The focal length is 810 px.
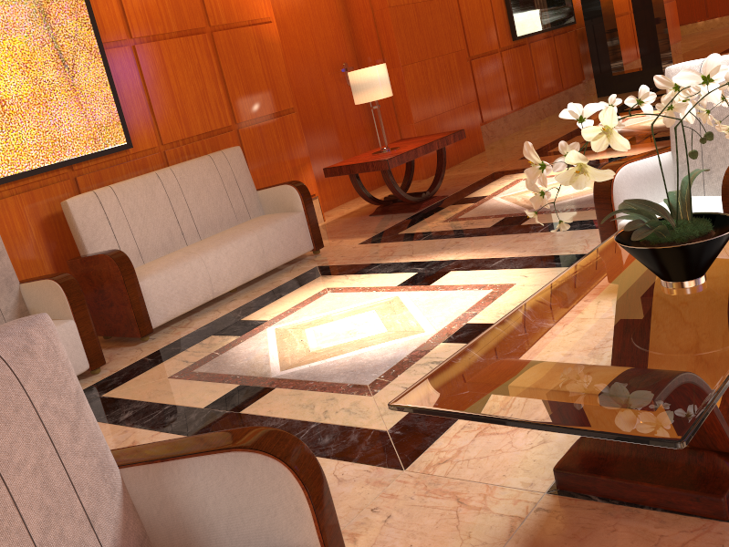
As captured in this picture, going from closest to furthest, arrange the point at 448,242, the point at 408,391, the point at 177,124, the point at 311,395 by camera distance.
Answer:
the point at 408,391 < the point at 311,395 < the point at 448,242 < the point at 177,124

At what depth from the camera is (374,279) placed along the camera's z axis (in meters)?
5.10

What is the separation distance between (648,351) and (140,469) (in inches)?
47.9

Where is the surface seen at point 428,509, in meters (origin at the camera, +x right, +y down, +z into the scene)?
(0.19, 0.70, 2.45)

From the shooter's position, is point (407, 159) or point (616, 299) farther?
point (407, 159)

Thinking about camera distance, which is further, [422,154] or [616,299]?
[422,154]

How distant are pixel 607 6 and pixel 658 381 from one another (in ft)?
36.7

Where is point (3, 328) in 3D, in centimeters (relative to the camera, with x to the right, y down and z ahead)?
(-75, 11, 165)

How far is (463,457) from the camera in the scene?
2695 mm

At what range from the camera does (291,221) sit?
19.5 feet

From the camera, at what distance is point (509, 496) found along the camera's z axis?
7.92 ft

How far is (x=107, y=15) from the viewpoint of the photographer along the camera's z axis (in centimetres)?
563

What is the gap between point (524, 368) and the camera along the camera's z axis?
6.69 feet

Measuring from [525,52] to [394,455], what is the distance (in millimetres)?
8892

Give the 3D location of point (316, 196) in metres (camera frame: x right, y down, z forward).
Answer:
(-0.44, -0.71, 7.37)

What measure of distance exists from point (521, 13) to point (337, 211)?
14.7 feet

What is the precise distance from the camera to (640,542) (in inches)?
82.0

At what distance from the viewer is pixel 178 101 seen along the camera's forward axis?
6.12 meters

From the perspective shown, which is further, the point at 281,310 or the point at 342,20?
the point at 342,20

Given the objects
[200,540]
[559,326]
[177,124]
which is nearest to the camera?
[200,540]

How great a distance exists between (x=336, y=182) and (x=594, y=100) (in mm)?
5414

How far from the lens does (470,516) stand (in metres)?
2.36

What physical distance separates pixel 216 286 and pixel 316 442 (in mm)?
2493
